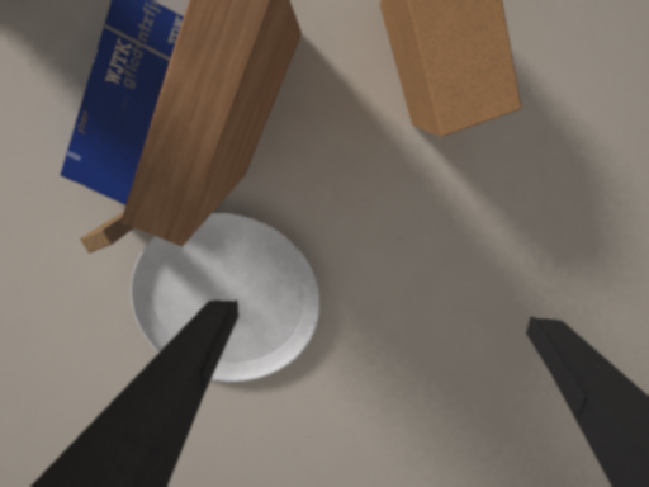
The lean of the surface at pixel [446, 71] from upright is 90 deg.
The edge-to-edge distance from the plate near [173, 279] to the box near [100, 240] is 0.5 inches.
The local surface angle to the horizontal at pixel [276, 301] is 0 deg.
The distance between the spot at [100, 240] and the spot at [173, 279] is 2.8 inches.
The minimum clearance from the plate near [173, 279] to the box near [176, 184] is 1.0 inches.
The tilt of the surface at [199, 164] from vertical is 90 deg.
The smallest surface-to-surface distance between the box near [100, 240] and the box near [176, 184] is 2.4 inches.
